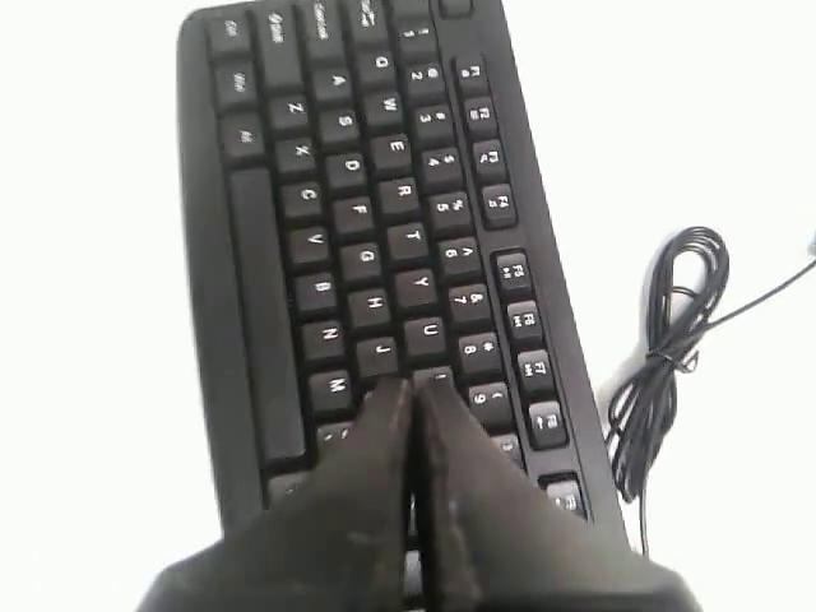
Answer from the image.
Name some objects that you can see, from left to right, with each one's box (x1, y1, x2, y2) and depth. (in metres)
- black keyboard: [178, 0, 625, 542], 0.253 m
- coiled black cable: [607, 227, 816, 556], 0.242 m

